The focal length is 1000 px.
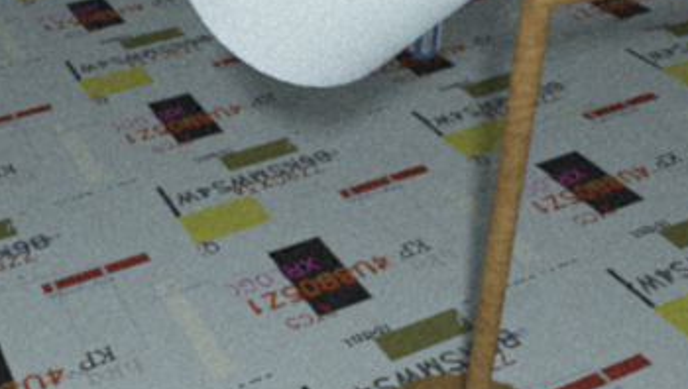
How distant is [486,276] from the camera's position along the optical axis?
50.5 centimetres

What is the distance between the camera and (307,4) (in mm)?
274

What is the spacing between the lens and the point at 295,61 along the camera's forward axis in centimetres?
30.1

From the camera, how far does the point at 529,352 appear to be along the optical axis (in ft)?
2.201

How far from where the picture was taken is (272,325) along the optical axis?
0.682 m

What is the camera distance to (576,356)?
0.670m

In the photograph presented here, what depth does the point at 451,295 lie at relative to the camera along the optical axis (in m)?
0.713
